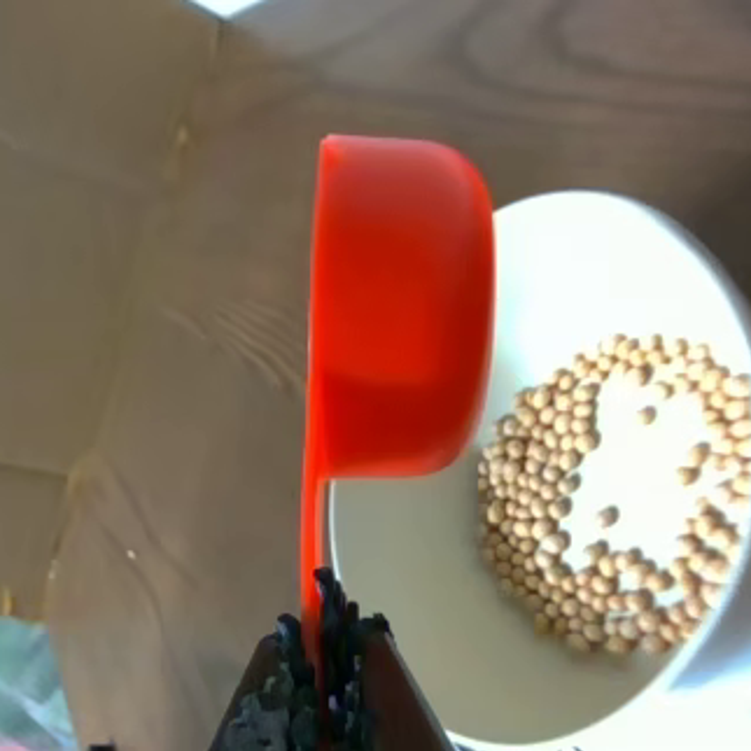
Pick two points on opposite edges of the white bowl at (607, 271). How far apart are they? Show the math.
Actual size ≈ 14.5 cm
Edges: (464, 739), (734, 289)
Apparent size = √((734 - 464)² + (739 - 289)²) = 525 px
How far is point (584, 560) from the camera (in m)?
0.262
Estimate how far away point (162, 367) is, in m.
0.802
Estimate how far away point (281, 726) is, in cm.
7.4
